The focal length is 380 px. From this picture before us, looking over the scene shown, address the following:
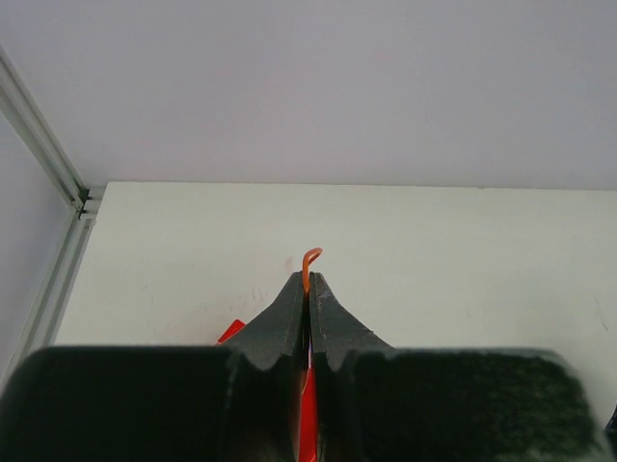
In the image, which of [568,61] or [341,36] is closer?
[341,36]

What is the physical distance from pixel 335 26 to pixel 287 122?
0.16 m

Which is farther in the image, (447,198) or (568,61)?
(447,198)

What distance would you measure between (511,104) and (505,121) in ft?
0.11

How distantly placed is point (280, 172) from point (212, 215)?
0.14 m

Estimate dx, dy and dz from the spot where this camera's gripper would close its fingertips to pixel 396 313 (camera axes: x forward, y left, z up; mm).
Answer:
(415, -129, -97)

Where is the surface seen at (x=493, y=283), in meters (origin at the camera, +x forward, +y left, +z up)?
(0.609, -0.295, -0.075)

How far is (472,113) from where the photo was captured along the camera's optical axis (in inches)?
23.17

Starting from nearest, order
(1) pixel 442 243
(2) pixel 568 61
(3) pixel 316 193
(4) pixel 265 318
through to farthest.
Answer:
(4) pixel 265 318 < (2) pixel 568 61 < (1) pixel 442 243 < (3) pixel 316 193

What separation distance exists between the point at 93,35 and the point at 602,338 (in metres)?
0.82

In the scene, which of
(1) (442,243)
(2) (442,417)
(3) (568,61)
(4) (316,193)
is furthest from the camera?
(4) (316,193)

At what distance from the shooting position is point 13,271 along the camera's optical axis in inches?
21.13

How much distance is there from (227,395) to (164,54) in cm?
55.1

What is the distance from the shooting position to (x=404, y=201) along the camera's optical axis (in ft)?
2.28

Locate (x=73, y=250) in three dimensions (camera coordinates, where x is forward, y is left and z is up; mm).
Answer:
(613, 388, -22)

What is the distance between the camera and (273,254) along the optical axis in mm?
605

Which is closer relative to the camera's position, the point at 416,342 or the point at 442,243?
the point at 416,342

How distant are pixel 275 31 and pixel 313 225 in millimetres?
300

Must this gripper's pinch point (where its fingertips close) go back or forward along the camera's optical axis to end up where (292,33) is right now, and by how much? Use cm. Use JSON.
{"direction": "forward", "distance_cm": 32.4}

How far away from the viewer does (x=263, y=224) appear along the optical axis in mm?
638

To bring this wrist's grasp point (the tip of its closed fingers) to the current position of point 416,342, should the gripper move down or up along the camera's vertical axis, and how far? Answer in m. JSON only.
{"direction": "down", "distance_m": 0.134}

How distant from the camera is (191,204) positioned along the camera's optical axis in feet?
2.14

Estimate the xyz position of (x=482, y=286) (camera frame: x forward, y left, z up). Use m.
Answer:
(0.604, -0.275, -0.079)

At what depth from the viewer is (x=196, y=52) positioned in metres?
0.49

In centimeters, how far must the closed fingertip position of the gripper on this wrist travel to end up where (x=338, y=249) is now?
47.4

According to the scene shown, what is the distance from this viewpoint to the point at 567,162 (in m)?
0.69

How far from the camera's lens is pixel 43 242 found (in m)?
0.61
